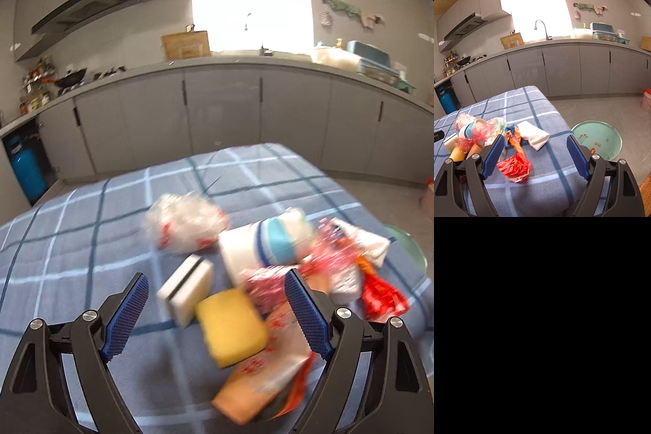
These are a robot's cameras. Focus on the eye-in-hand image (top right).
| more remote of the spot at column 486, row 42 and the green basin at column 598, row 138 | The spot at column 486, row 42 |
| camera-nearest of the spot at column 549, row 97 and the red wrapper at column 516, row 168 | The red wrapper at column 516, row 168 |
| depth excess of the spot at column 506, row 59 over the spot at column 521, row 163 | 37 in |
